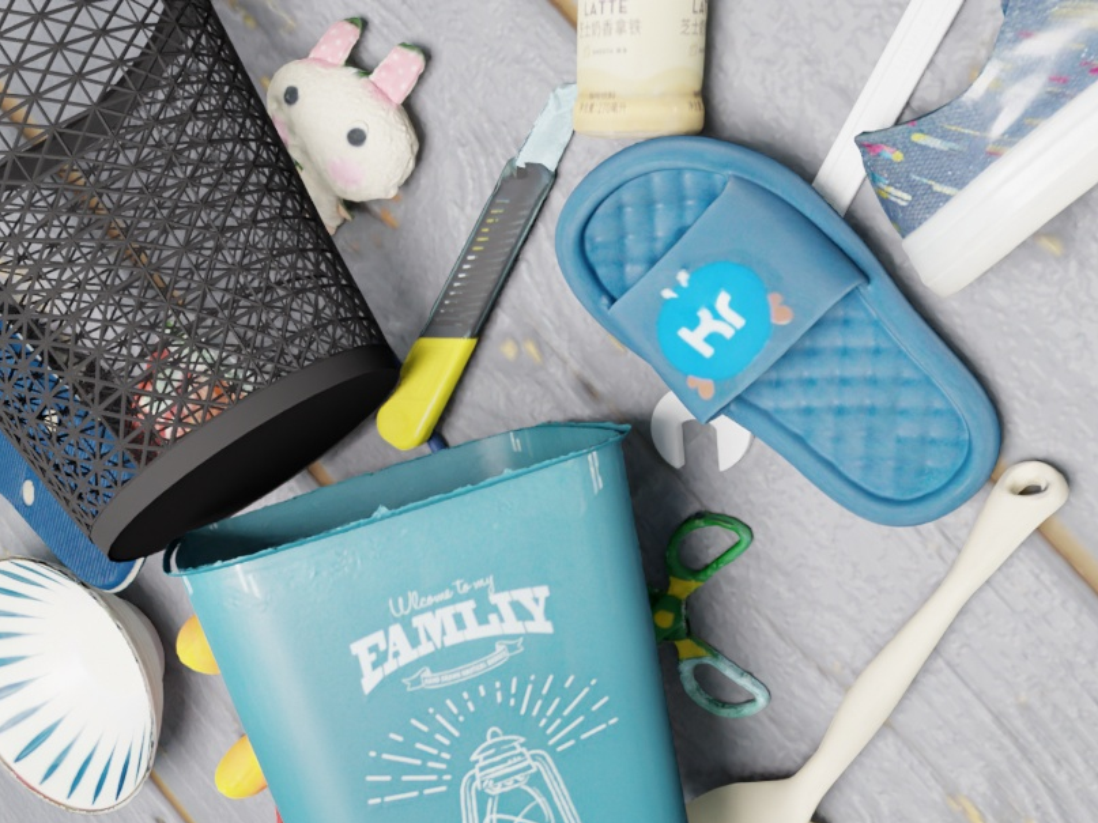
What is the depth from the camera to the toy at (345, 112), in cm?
62.2
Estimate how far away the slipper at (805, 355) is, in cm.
52.1
